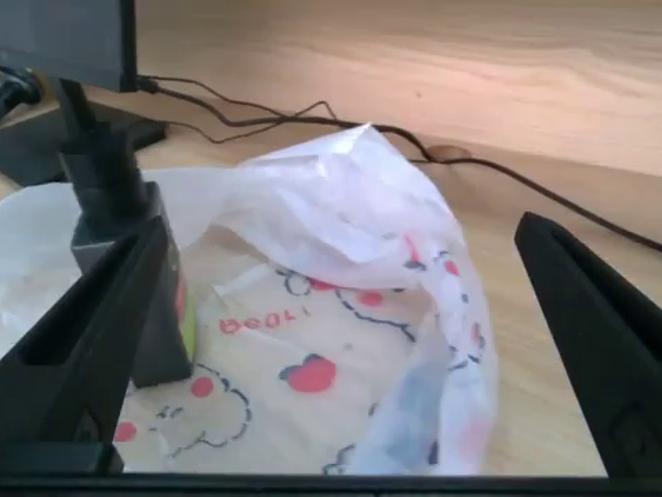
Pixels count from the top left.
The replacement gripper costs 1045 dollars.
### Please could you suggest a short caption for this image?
Crumpled printed plastic on a wooden surface

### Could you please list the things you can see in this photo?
I can see a thin whitish plastic sheet or bag with red and blue drawings, a dark upright object with a black top, black cables, black gripper jaws and a light wooden surface.

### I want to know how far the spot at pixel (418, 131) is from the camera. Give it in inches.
20.2 in

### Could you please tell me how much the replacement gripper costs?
1045 dollars

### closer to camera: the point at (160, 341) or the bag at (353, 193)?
the point at (160, 341)

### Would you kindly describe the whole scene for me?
A thin, crumpled whitish plastic sheet or bag printed with red and blue cartoon drawings lies on a light wooden surface. A dark upright object stands on its left side, and black cables run behind it. Black gripper jaws frame the view on the left and right.

